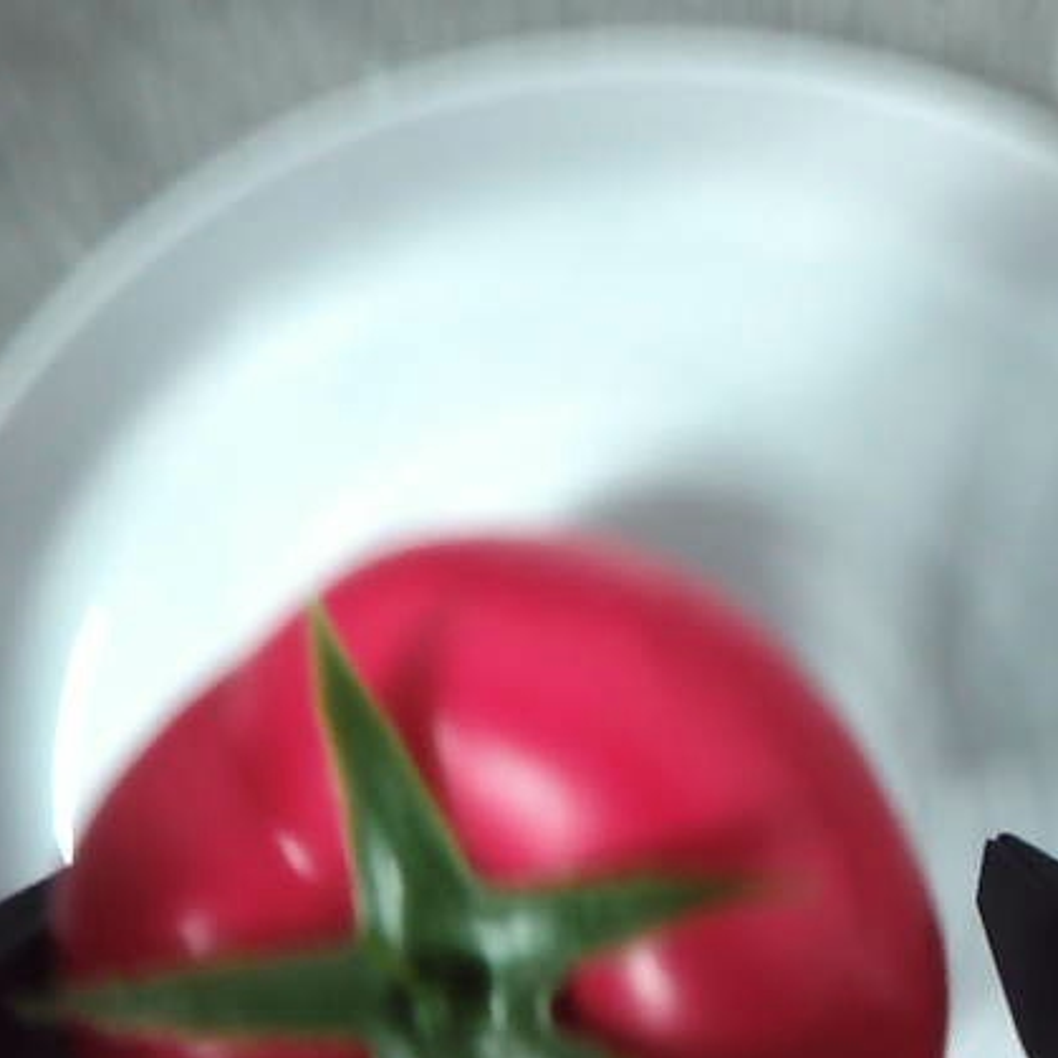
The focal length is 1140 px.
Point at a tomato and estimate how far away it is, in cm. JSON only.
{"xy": [604, 731], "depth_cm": 8.1}
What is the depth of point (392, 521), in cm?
14.6
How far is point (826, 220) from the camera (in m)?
0.134
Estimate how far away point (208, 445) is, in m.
0.147
